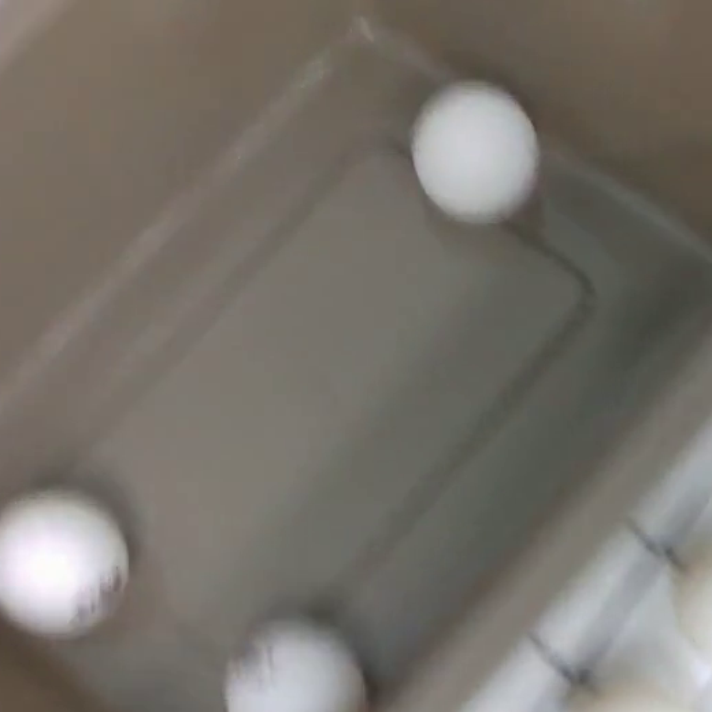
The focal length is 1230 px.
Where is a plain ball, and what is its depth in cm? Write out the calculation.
Location: (477, 145)
Endpoints: (475, 82), (475, 222)
Apparent size = 222 - 82 = 140 px
Real size ≈ 4.3 cm
Depth = focal length × real size / apparent size = 1230 × 4.3 / 140 = 37.8 cm
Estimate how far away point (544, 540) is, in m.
0.292
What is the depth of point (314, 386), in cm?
39.5
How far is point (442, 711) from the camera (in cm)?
28.2
